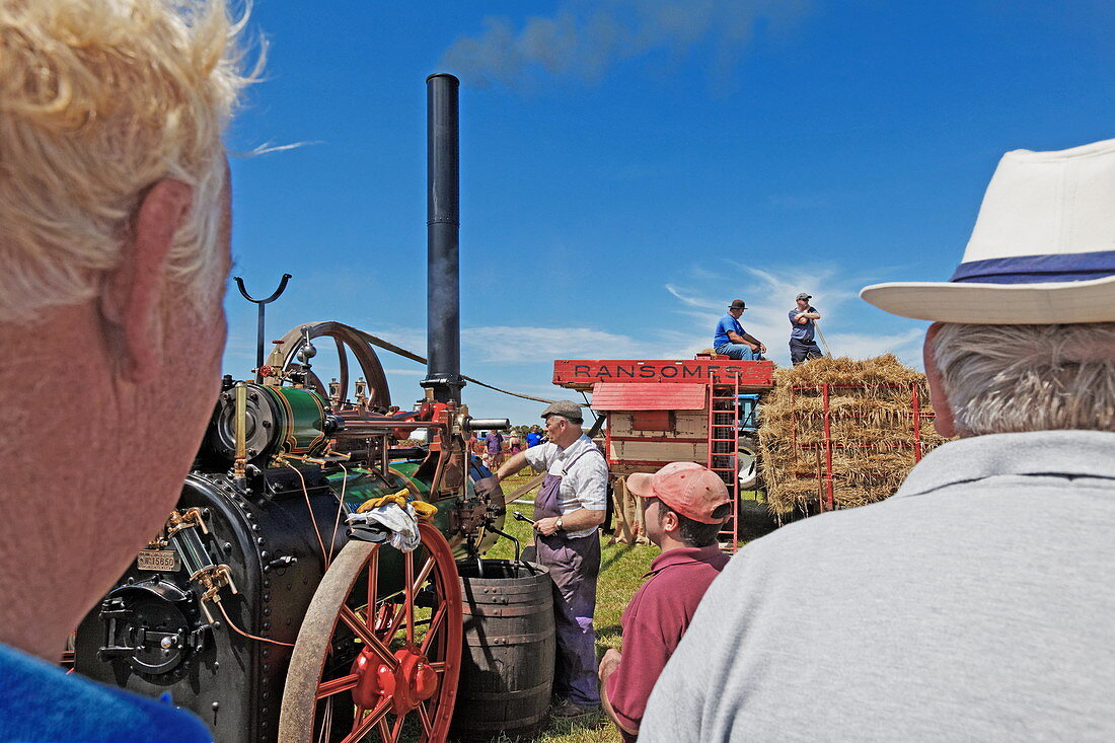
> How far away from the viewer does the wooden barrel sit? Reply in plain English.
The estimated depth of the wooden barrel from the camera is 15 feet.
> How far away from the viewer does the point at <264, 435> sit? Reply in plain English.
The estimated depth of the point at <264, 435> from the camera is 12 feet.
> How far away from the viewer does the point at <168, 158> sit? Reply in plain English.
The estimated depth of the point at <168, 158> from the camera is 5 feet.
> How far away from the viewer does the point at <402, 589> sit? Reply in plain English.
The estimated depth of the point at <402, 589> from the camera is 15 feet.
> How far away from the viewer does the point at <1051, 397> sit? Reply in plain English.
The estimated depth of the point at <1051, 397> from the camera is 6 feet.
